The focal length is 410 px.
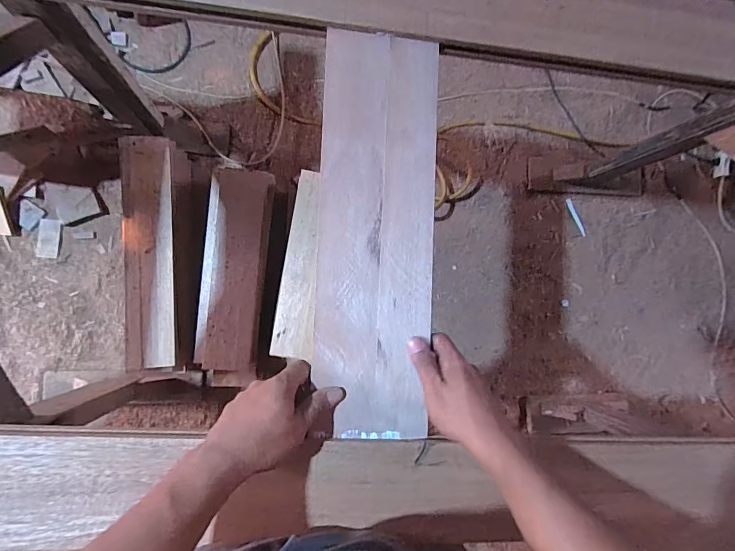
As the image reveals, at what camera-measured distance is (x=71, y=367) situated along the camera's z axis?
3.703 ft

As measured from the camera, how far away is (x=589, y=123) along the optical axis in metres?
1.352

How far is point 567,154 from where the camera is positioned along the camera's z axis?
1.359 m

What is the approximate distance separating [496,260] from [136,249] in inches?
40.35

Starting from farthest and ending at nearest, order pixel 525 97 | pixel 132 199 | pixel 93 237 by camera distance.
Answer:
pixel 525 97, pixel 93 237, pixel 132 199

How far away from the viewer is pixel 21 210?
3.497 ft

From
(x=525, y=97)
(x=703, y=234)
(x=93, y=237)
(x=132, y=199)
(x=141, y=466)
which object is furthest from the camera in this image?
(x=703, y=234)

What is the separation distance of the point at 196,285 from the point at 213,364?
0.722 ft

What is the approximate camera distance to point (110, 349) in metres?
1.162

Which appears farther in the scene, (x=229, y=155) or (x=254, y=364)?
(x=229, y=155)

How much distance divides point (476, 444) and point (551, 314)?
3.511ft

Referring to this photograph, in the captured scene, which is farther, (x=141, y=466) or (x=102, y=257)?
(x=102, y=257)

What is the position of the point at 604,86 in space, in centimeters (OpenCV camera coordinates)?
(75.8, -60.6, 132.9)

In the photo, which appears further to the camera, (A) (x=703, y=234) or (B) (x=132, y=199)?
(A) (x=703, y=234)

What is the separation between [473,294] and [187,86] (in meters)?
1.034

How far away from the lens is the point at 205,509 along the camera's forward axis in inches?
13.21

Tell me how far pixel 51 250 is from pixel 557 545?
129.1cm

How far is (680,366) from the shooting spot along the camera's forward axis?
1.440 m

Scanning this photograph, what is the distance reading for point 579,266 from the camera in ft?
4.533

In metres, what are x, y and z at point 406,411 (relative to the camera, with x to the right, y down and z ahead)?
(0.045, 0.157, 0.479)

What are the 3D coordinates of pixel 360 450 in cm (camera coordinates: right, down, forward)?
(-0.7, 19.5, 46.2)

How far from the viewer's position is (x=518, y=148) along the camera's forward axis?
1310mm

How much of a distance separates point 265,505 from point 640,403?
4.678 ft
